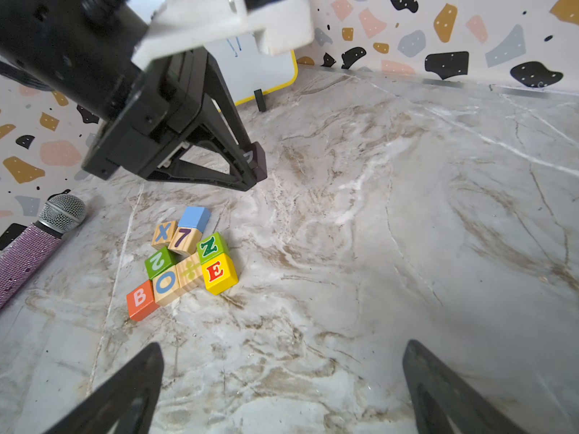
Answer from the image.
nearer item, the surface at x=68, y=341 vs the surface at x=533, y=358 ... The surface at x=533, y=358.
distance from camera to the surface at x=144, y=18 ... 12cm.
measured depth of the surface at x=57, y=68 ... 11cm.
the surface at x=334, y=207 depth (from camera) ... 28cm.
the surface at x=504, y=318 camera range ... 19cm.
the surface at x=468, y=376 camera range ... 17cm.
